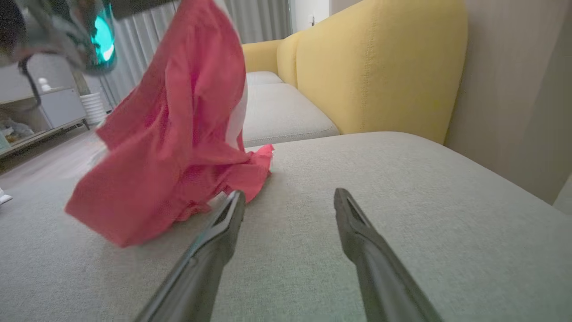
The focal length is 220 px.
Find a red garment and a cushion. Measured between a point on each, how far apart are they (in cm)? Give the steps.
Red garment: at (171, 163), depth ≈ 20.8 cm
Cushion: at (284, 119), depth ≈ 72.5 cm
Gap across the image ≈ 21.0 cm
Depth gap = 72.5 - 20.8 = 51.7 cm
Straight-line distance = √(gap across the image² + depth gap²) = √(21.0² + 51.7²) = 55.8 cm
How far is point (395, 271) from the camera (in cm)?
6.5
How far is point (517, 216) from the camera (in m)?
0.248
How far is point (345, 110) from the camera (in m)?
0.700
